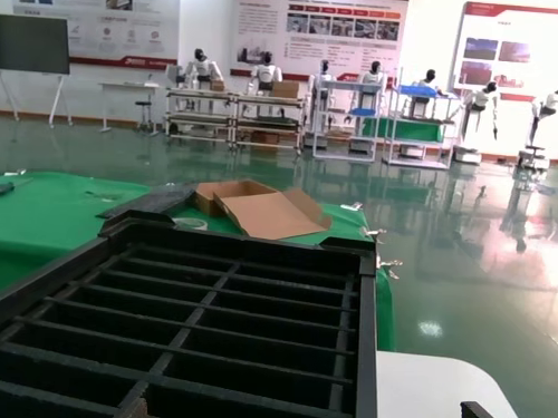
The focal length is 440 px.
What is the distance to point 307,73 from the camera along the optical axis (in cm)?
710.2

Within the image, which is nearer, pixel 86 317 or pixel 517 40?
pixel 86 317

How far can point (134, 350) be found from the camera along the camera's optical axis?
35.8cm

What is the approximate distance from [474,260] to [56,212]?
10.222ft

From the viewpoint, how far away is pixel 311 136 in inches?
272.25

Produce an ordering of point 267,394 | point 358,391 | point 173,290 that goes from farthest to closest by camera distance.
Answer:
point 173,290 > point 267,394 > point 358,391

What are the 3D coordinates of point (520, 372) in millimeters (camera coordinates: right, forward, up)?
(1176, 2087, -799)

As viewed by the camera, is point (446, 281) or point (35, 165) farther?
point (35, 165)

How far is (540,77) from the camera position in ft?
21.525

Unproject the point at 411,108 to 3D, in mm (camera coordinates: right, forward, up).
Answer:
(1910, 6373, 1449)

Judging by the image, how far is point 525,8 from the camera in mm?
6510

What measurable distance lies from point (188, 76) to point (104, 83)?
1594 millimetres

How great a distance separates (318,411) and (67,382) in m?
0.193

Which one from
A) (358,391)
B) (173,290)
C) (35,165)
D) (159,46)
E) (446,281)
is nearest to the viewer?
(358,391)

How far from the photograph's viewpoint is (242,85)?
23.829 ft

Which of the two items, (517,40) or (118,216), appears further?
(517,40)

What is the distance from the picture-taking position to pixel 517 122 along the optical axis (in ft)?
22.010

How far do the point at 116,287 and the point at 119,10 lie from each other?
25.945ft

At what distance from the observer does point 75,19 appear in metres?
7.283

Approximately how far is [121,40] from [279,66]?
2686mm

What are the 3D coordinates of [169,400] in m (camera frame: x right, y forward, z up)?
(-0.081, 0.315, -0.141)

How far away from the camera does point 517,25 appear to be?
6.464 metres

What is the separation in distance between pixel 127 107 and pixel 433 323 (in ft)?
20.927
